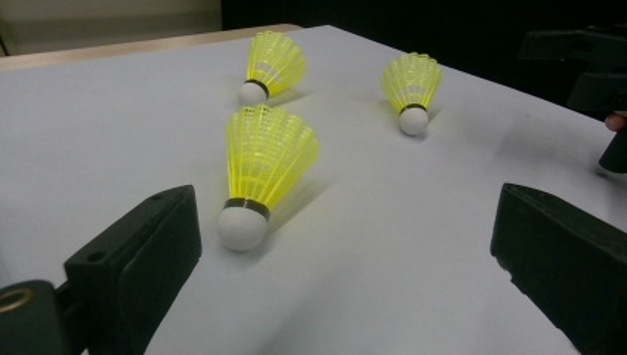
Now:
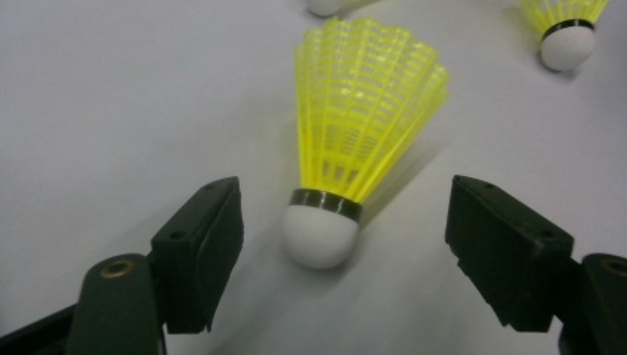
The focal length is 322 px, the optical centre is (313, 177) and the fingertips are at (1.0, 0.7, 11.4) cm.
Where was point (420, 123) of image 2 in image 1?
[301, 160]
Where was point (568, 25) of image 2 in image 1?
[410, 107]
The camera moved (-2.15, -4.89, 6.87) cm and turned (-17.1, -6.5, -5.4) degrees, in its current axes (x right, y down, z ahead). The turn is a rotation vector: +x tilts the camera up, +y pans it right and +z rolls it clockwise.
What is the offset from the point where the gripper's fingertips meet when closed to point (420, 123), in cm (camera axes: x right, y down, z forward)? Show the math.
In image 1: (301, 160)
Lens distortion: small
With the camera's turn undone = (301, 160) rotated by (17.1, 6.5, 5.4) degrees = (345, 60)
Disparity in x = 345 - 420 = -75 px
Pixels from centre = 345 - 313 = 32 px
Depth = (focal length * move right - pixels from centre * move ahead) / disparity = (322 * (-2.15) - 32 * 6.87) / (-75) = (-692.3 - 219.84) / (-75) = -912.14 / (-75) = 12.2 cm
Right of the camera = (x - centre x) * depth / focal length = (420 - 313) * 12.2 / 322 = 4.1 cm
Down from the camera = (y - centre y) * depth / focal length = (123 - 177) * 12.2 / 322 = -2.0 cm
Offset = (right, down, depth) - fingertips = (4.1, -2.0, 12.2) - (1.0, 0.7, 11.4) = (3.1, -2.7, 0.8) cm
Would the fingertips close on that exact spot? no
